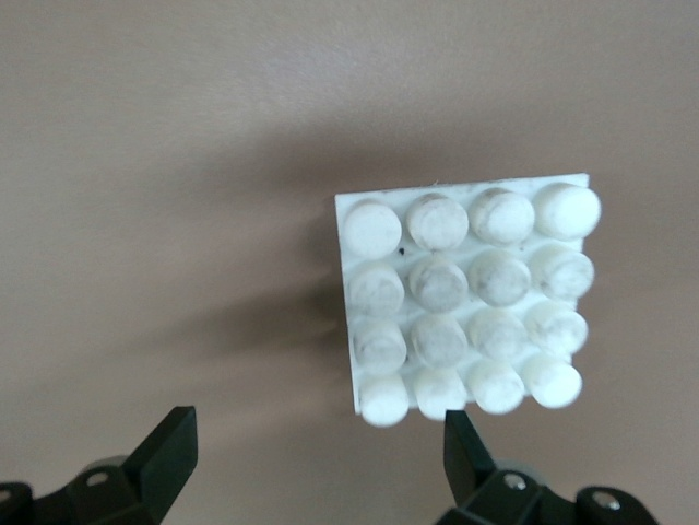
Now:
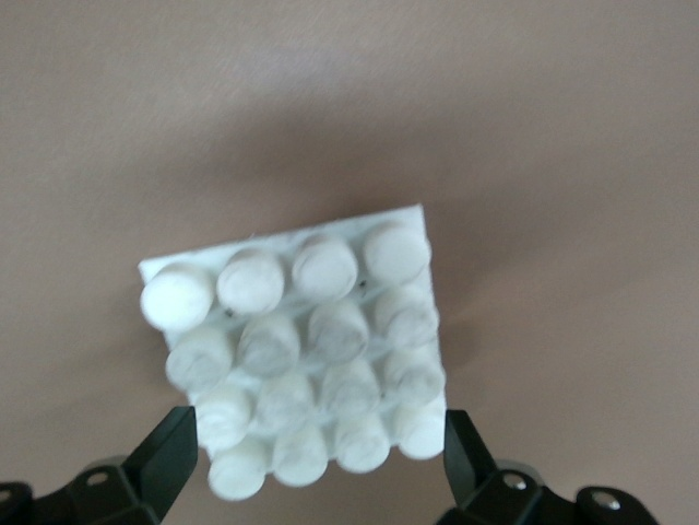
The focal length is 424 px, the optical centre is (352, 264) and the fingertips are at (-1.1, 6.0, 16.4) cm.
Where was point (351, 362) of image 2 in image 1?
[510, 306]
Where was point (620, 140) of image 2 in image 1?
out of view
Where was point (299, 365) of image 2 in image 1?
[465, 303]
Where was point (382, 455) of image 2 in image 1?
[517, 400]
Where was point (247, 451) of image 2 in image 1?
[398, 380]
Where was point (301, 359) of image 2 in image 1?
[467, 298]
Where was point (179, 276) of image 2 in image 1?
[383, 207]
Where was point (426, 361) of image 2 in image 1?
[575, 314]
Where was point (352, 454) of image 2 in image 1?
[492, 394]
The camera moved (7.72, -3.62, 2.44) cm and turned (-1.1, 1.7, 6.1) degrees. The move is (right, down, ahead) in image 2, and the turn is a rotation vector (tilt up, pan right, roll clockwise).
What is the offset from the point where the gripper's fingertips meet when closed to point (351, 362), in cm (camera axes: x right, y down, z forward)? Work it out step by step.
In image 1: (510, 306)
Lens distortion: small
With the camera's turn undone = (510, 306) rotated by (1.1, -1.7, -6.1) degrees = (499, 281)
Disparity in x = 499 - 351 = 148 px
Pixels from centre = 499 - 352 = 147 px
Depth = (focal length × move right - pixels from centre × move ahead) / disparity = (424 × 7.72 - 147 × 2.44) / 148 = (3273.28 - 358.68) / 148 = 2914.6 / 148 = 19.7 cm
Right of the camera = (x - centre x) × depth / focal length = (351 - 352) × 19.7 / 424 = 0.0 cm
Down from the camera = (y - centre y) × depth / focal length = (362 - 264) × 19.7 / 424 = 4.6 cm
From the fingertips = (right, down, depth) - fingertips = (0.0, 4.6, 19.7) - (-1.1, 6.0, 16.4) = (1.1, -1.4, 3.3) cm
Would closing now pinch that exact spot? no
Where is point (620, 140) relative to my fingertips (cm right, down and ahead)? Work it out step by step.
In image 1: out of view, so can't triangulate
Depth ≈ 19.5 cm
Right of the camera ≈ 12.5 cm
Down from the camera ≈ -5.8 cm
From the fingertips = (right, down, depth) - fingertips = (12.5, -5.8, 19.5) - (-1.1, 6.0, 16.4) = (13.6, -11.8, 3.1) cm
Would closing now pinch that exact spot? no
